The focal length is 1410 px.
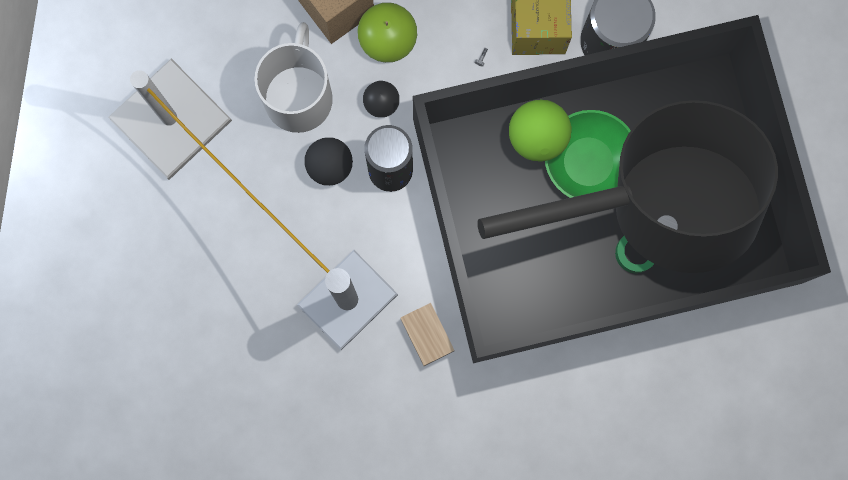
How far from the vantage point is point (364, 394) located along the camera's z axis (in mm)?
1648

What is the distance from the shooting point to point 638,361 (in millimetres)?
1655

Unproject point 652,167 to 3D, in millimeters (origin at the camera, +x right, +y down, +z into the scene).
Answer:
(265, -84, 1639)

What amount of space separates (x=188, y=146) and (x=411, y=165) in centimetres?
27.3

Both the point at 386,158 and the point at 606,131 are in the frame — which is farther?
the point at 606,131

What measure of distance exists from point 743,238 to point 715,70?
0.263m

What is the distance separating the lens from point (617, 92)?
5.565 feet

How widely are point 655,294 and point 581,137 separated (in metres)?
0.206

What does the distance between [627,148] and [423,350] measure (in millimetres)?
329

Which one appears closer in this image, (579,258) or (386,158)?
(386,158)

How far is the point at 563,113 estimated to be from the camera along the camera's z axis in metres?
1.601

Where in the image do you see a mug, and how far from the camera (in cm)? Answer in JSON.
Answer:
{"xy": [294, 85], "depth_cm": 169.5}

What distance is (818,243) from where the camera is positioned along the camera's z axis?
5.098 ft

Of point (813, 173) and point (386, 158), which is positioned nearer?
point (386, 158)

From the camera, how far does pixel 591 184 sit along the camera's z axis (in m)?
1.677

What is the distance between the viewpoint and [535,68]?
158.0cm

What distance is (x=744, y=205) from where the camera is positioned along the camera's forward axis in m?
1.610

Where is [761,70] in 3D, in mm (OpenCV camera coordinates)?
(380, -191, 1591)
